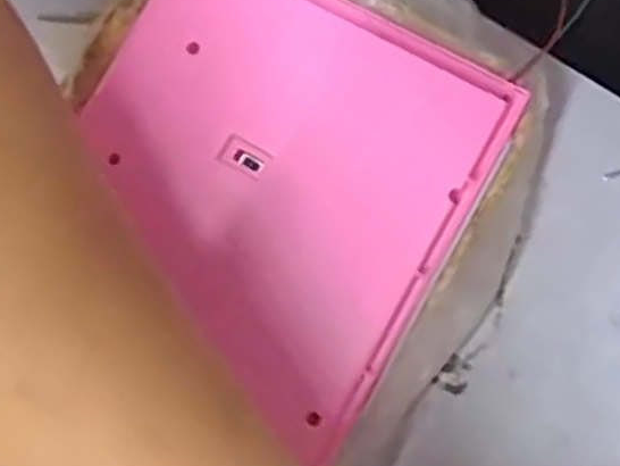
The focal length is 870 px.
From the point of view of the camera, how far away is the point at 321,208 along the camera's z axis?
275 millimetres

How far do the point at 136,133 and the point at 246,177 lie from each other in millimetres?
41

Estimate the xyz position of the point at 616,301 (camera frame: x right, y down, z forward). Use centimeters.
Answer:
(11.3, 2.5, 32.1)

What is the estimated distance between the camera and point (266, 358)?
0.890 feet

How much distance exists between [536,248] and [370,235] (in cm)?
8.5

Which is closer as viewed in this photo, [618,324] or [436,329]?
[436,329]

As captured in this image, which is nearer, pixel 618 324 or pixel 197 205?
pixel 197 205

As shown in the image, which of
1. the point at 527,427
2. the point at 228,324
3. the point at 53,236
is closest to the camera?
the point at 53,236

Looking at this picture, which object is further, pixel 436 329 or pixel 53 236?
pixel 436 329

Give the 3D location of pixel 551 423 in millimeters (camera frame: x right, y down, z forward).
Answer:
(88, 68, 318)

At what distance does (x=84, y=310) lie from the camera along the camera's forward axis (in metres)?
0.180

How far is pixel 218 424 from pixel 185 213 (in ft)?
0.339

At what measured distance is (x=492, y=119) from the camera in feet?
0.919

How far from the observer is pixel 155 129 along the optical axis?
286 mm

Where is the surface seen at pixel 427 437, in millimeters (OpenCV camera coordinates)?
(43, 73, 319)

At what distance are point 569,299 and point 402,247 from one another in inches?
3.41

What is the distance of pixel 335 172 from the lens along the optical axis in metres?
0.277

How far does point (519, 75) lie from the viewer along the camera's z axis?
29.3cm

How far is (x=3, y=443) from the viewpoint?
0.578 feet

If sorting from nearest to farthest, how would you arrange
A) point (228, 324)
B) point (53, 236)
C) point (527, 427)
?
point (53, 236), point (228, 324), point (527, 427)

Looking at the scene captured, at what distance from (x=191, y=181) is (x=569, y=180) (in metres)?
0.144

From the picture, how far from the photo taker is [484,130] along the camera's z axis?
0.279 meters

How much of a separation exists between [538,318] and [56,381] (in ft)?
0.650
